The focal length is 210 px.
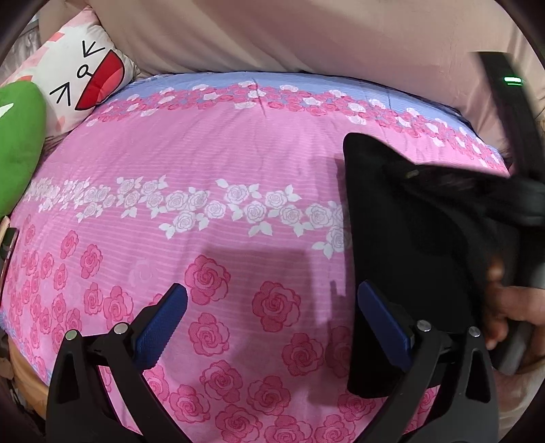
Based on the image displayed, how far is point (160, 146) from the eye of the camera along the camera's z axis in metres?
0.26

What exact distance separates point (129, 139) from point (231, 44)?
32.0cm

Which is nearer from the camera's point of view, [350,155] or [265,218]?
[265,218]

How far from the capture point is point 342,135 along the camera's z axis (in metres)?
0.29

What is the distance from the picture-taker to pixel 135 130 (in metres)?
0.29

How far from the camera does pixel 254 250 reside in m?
0.18

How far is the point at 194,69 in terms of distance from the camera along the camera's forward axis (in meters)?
0.43

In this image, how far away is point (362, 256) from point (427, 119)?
0.46 m

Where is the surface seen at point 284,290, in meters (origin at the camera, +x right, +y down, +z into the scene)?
(0.011, 0.055, 0.162)

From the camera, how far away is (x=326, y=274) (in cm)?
17.0

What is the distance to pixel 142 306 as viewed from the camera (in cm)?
14.5

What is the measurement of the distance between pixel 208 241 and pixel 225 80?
41.8 cm

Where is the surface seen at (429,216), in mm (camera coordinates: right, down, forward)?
(166, -5, 174)

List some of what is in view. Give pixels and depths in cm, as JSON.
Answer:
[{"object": "pink bedsheet", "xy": [204, 153], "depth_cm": 25.1}, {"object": "black pants", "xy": [409, 238], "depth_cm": 16.4}]

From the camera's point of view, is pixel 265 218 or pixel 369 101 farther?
pixel 369 101

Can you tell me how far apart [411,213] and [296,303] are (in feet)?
0.47

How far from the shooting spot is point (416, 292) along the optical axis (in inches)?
5.41

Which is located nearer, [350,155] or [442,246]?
[442,246]
